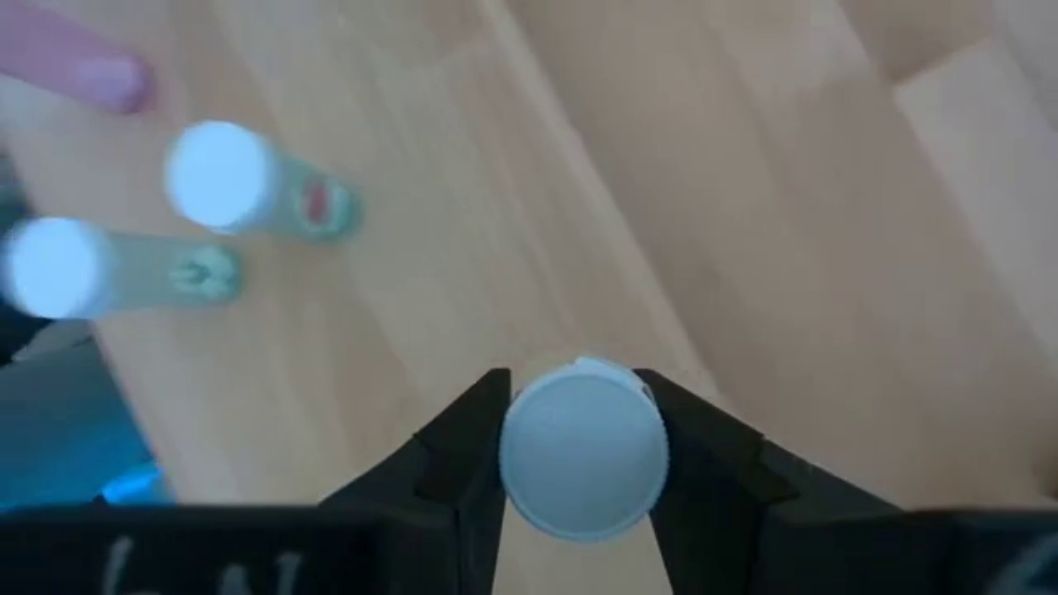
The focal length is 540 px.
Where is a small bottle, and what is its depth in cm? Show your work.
Location: (243, 189)
Edges: (237, 234), (280, 149)
Size in the image = sqrt((280 - 237)^2 + (234 - 149)^2) = 95 px
Actual size: about 2.4 cm
Depth = focal length * actual size / size in the image = 540 * 2.4 / 95 = 13.6 cm
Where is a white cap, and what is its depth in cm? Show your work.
Location: (582, 438)
Edges: (544, 376), (622, 531)
Size in the image = sqrt((622 - 544)^2 + (531 - 376)^2) = 174 px
Actual size: about 2.6 cm
Depth = focal length * actual size / size in the image = 540 * 2.6 / 174 = 8.1 cm
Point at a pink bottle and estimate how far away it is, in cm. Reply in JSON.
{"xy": [57, 55], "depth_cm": 16.7}
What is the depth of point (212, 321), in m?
0.202
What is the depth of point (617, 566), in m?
0.186
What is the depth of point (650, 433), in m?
0.082
